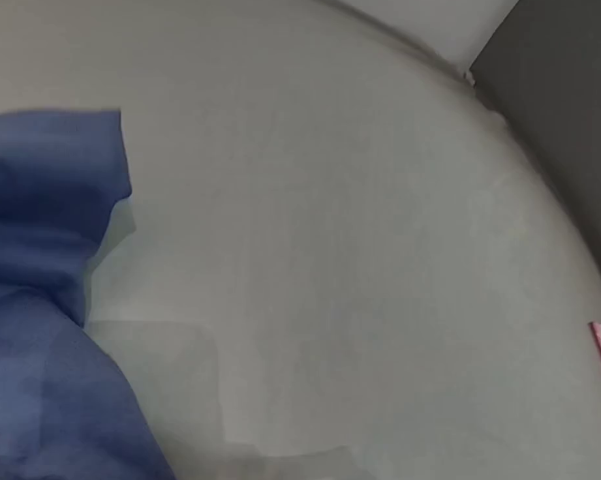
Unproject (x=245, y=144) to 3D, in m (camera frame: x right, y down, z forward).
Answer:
(-0.028, -0.053, 0.201)

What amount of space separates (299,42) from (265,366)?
0.375 m

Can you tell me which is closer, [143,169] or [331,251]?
[143,169]

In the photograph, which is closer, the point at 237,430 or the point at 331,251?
the point at 237,430

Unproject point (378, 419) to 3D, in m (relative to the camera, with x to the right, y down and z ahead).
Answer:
(0.033, 0.067, 0.132)

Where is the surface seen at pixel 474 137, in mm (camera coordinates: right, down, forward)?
(251, -155, 501)

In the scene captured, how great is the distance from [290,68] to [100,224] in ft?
0.831

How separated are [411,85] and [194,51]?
33.9 centimetres

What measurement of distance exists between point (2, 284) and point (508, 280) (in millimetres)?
318

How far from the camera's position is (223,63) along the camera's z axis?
264mm

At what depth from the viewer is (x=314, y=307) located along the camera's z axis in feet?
0.493

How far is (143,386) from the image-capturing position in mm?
97

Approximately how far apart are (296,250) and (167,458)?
103mm

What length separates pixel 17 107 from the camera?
0.485ft

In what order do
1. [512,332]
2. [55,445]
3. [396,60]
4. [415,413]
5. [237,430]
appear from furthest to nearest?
[396,60] → [512,332] → [415,413] → [237,430] → [55,445]

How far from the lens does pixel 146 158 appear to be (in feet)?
0.525

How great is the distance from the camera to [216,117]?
208 mm

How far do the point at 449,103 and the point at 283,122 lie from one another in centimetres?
43.4

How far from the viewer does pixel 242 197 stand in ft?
0.563

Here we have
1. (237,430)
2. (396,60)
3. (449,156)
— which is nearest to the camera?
(237,430)

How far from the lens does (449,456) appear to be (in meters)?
0.140

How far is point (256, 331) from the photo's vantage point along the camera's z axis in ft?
0.425
